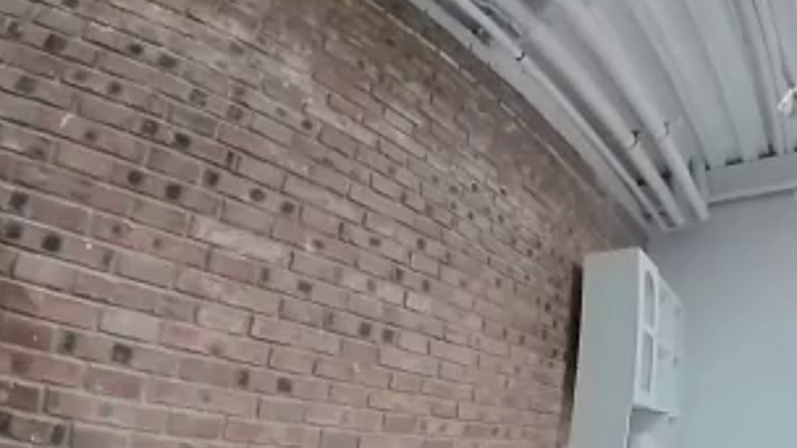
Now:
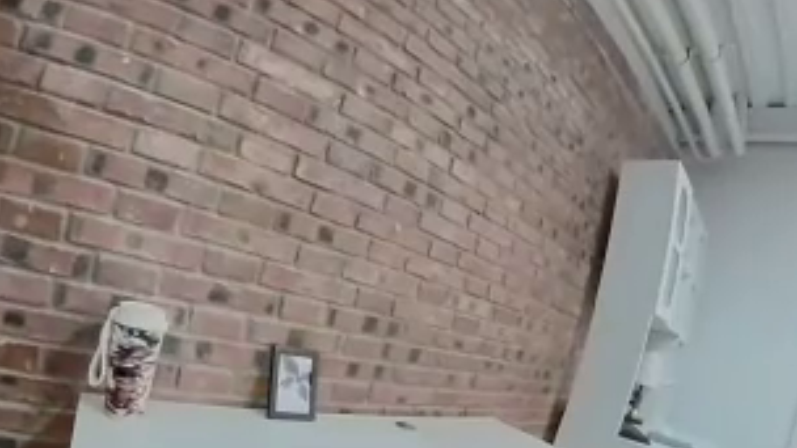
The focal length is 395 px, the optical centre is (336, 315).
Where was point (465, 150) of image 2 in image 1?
[418, 281]
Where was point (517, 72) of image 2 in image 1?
[465, 194]
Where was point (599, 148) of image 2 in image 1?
[558, 246]
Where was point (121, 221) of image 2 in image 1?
[92, 393]
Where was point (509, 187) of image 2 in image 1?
[468, 306]
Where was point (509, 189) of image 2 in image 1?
[468, 309]
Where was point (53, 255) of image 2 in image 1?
[33, 425]
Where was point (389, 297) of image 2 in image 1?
[353, 434]
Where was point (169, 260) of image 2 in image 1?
[137, 425]
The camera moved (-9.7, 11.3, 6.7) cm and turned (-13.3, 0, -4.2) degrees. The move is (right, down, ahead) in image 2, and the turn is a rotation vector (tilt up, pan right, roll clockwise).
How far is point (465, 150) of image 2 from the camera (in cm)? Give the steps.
Same point in image 1: (418, 281)
Lens distortion: too large to triangulate
Estimated depth: about 98.7 cm
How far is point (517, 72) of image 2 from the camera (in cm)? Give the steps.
Same point in image 1: (465, 194)
Lens distortion: too large to triangulate
Estimated depth: about 104.9 cm
